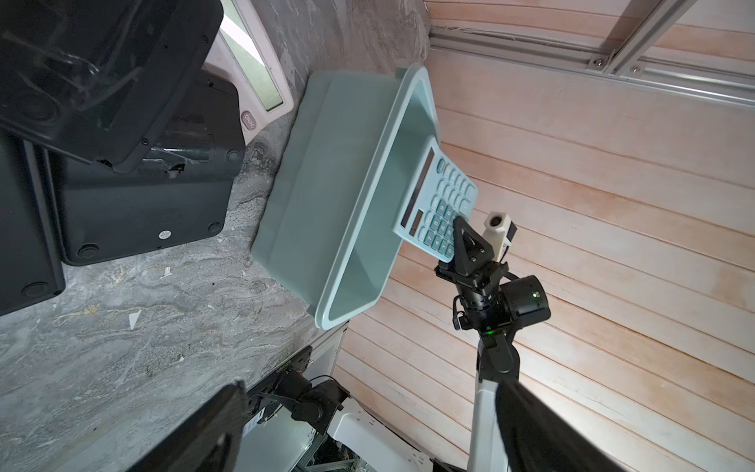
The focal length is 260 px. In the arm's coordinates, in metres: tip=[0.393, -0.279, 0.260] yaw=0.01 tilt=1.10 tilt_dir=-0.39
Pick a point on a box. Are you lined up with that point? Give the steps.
Box: at (326, 183)
Going straight down, the gripper lands at: (74, 202)
Offset right in the picture ≈ 0.165 m
Offset up in the picture ≈ -0.070 m (as if seen from straight overhead; perspective puts the point's pixel above the landing spot)
Picture right, in the arm's axes = (cos(yaw), sin(yaw)) = (cos(0.01), sin(0.01)) = (1.000, 0.010)
Picture up, in the arm's axes = (-sin(yaw), cos(yaw)) = (-0.010, 1.000)
Move = offset right · picture right + offset up · picture up = 0.165 · (1.000, 0.010) + (-0.070) · (-0.010, 1.000) = (0.166, -0.068) m
Target = tip + move = (0.393, -0.279) + (0.166, -0.068) = (0.559, -0.347) m
Distance to move = √(0.166² + (-0.068)²) = 0.179 m
Lined up (within 0.02 m)? 0.179 ≥ 0.02, so no
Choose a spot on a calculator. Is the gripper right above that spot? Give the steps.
Calculator: at (441, 200)
Going straight down, the gripper lands at: (74, 202)
Offset right in the picture ≈ 0.234 m
Offset up in the picture ≈ -0.097 m
Picture right, in the arm's axes = (cos(yaw), sin(yaw)) = (cos(0.01), sin(0.01)) = (1.000, 0.010)
Picture up, in the arm's axes = (-sin(yaw), cos(yaw)) = (-0.010, 1.000)
Move = offset right · picture right + offset up · picture up = 0.234 · (1.000, 0.010) + (-0.097) · (-0.010, 1.000) = (0.235, -0.095) m
Target = tip + move = (0.393, -0.279) + (0.235, -0.095) = (0.628, -0.374) m
Distance to move = √(0.235² + (-0.095)²) = 0.253 m
Lined up (within 0.02 m)? 0.253 ≥ 0.02, so no
